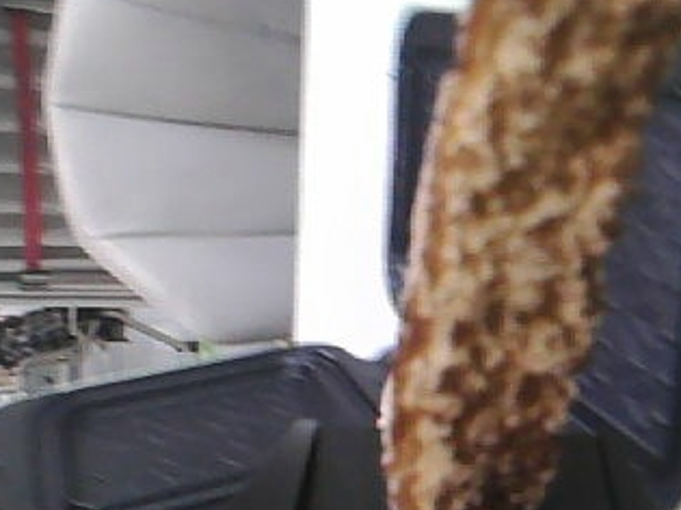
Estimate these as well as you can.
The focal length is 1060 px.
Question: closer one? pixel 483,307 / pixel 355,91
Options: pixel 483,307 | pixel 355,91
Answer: pixel 483,307

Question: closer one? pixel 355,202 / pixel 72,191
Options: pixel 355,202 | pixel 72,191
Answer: pixel 355,202

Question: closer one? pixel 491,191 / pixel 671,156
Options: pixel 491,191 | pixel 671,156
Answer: pixel 491,191

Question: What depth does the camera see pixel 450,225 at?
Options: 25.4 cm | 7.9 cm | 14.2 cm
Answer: 7.9 cm

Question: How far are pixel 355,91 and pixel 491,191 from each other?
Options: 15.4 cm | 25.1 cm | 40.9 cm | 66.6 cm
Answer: 66.6 cm

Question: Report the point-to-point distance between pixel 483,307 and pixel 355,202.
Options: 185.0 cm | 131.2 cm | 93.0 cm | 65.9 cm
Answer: 65.9 cm

